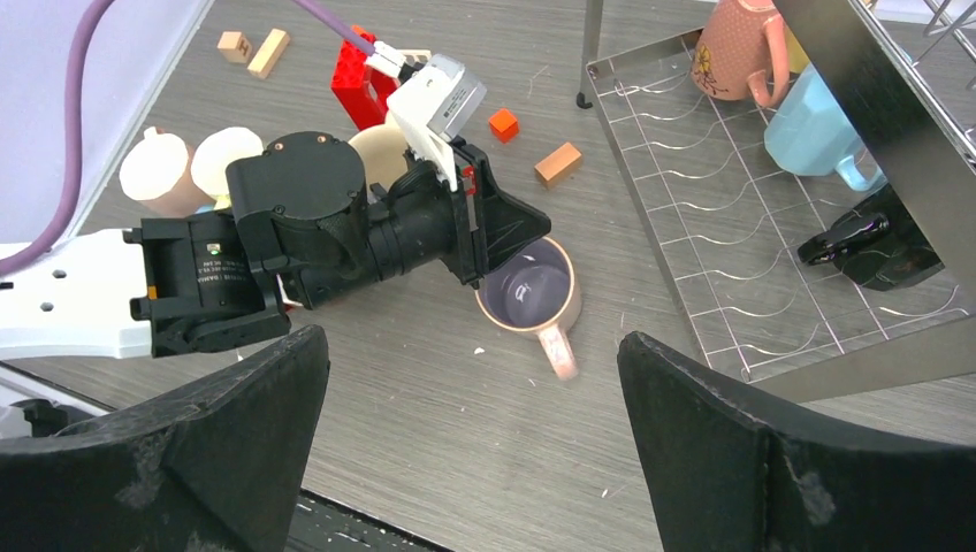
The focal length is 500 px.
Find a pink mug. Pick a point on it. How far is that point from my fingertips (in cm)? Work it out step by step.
Where the fingertips would meet: at (472, 342), depth ≈ 14.9 cm
Pink mug: at (740, 51), depth ≈ 46.9 cm
Forward = object depth - fingertip depth = 46.9 - 14.9 = 32.0 cm
Right of the fingertips ≈ 24.9 cm
Down from the fingertips ≈ -23.8 cm
Straight-line distance = √(forward² + right² + down²) = √(32.0² + 24.9² + (-23.8)²) = 47.0 cm
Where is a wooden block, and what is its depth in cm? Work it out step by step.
Location: (564, 160)
Opposite edges: (540, 180), (577, 149)
Size in the image = √((577 - 540)² + (180 - 149)²) = 48 px
Actual size ≈ 5.6 cm
Distance from the camera = focal length · actual size / size in the image = 500 · 5.6 / 48 = 58.3 cm
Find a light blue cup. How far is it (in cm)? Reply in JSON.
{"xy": [815, 146], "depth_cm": 44.8}
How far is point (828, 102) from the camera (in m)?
0.409
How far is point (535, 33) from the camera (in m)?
0.659
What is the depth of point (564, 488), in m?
0.478
